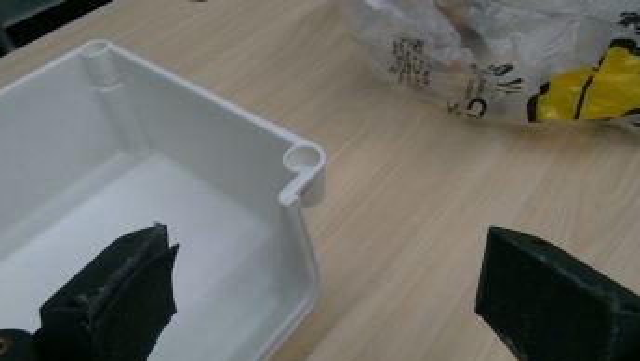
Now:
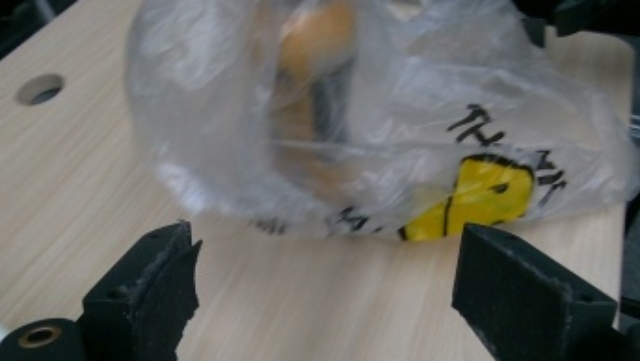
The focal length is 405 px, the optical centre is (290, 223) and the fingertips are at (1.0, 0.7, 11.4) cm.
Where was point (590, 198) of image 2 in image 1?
out of view
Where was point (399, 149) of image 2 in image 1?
[554, 12]
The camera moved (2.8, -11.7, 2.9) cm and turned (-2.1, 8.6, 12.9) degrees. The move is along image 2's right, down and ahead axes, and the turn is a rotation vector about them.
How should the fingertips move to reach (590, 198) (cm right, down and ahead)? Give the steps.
Same point in image 1: out of view, so can't triangulate
Depth by eye ~ 26.1 cm
Right of the camera ~ 19.6 cm
Down from the camera ~ -1.7 cm
From the fingertips = (right, down, depth) - fingertips = (19.6, -1.7, 26.1) - (1.0, 0.7, 11.4) = (18.6, -2.4, 14.7) cm
If I closed now, would that point be between the fingertips? no
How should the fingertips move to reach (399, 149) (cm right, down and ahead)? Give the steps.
Same point in image 1: (554, 12)
Lens distortion: small
Corrected for the turn = (554, 12) rotated by (2.1, -8.6, -12.9) degrees = (429, -36)
Parallax in y = -36 - 149 = -185 px
Pixels from centre = -36 - 223 = -259 px
Depth = (focal length * move down - pixels from centre * move ahead) / parallax = (405 * (-11.7) - (-259) * 2.9) / (-185) = (-4738.5 - (-751.1)) / (-185) = -3987.4 / (-185) = 21.6 cm
Right of the camera = (x - centre x) * depth / focal length = (399 - 290) * 21.6 / 405 = 5.8 cm
Down from the camera = (y - centre y) * depth / focal length = (149 - 223) * 21.6 / 405 = -3.9 cm
From the fingertips = (right, down, depth) - fingertips = (5.8, -3.9, 21.6) - (1.0, 0.7, 11.4) = (4.8, -4.6, 10.2) cm
If I closed now, would that point be between the fingertips? no
